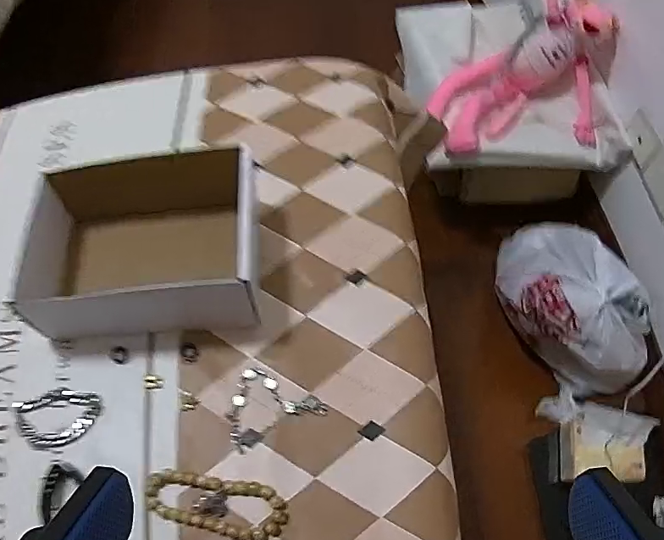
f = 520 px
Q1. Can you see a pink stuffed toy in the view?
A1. Yes, there is a pink stuffed toy near the top right.

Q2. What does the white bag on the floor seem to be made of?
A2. Thin plastic

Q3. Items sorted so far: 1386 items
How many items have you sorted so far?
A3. I have sorted 1386 items so far.

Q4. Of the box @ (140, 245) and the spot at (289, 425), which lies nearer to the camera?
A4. The spot at (289, 425).

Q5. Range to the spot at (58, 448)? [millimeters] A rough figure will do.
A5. 338 millimeters.

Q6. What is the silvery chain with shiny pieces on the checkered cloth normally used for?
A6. It is normally worn as jewelry.

